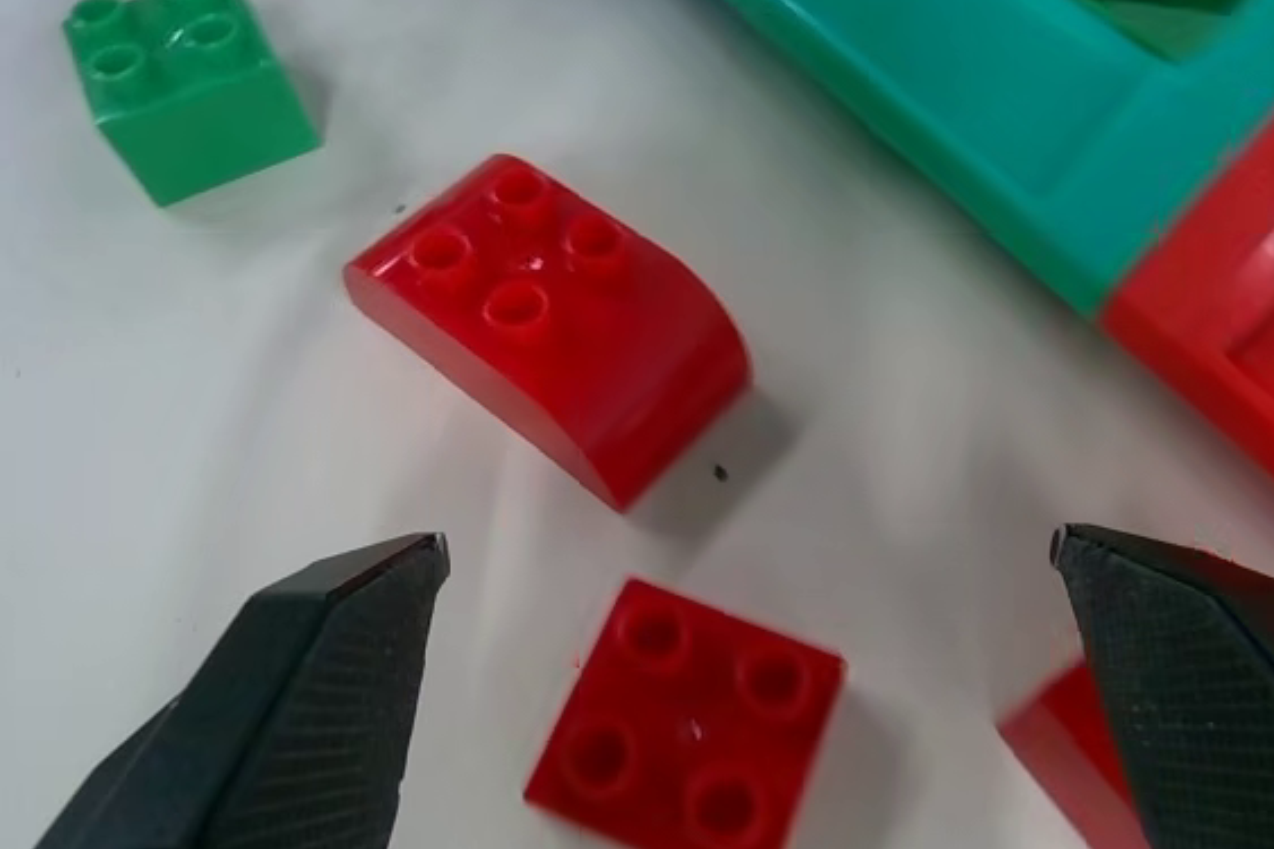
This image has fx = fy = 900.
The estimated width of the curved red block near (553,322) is 34 mm.
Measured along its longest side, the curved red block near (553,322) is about 57 mm.
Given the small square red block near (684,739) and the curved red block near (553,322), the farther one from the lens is the curved red block.
